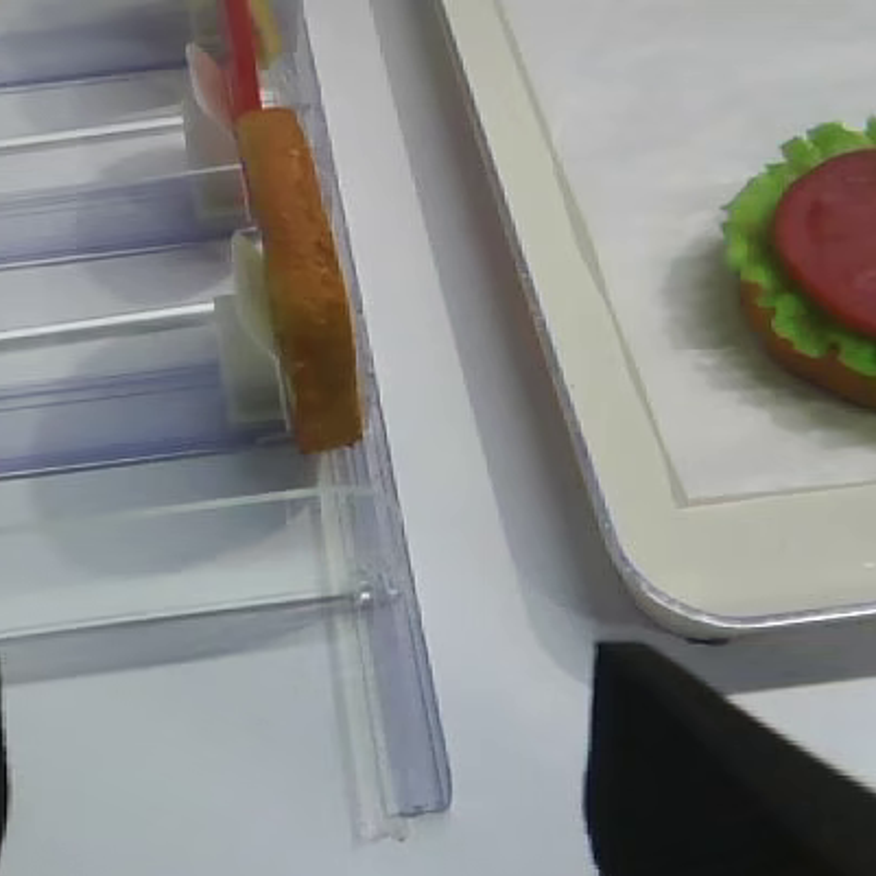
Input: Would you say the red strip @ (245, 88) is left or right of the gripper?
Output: Left.
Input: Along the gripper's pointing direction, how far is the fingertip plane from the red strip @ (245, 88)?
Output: 30.6 cm.
